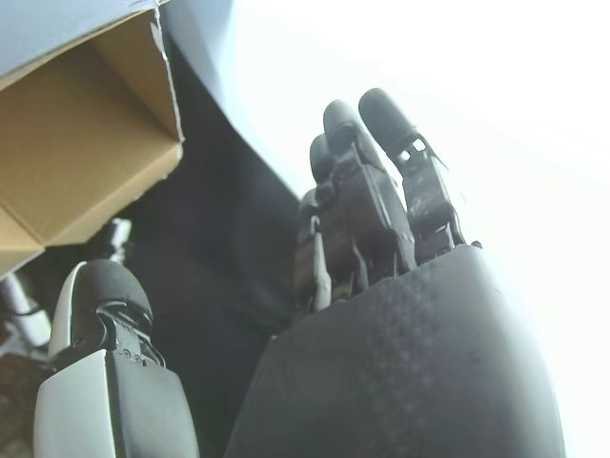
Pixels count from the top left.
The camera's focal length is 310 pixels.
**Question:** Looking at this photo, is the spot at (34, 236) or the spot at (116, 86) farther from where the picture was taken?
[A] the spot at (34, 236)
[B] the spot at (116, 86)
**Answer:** [B] the spot at (116, 86)

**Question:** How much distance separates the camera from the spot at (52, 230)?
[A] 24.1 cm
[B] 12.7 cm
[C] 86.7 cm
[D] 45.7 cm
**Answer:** [A] 24.1 cm

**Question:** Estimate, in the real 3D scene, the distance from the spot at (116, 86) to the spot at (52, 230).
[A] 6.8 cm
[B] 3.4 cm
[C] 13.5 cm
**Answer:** [C] 13.5 cm

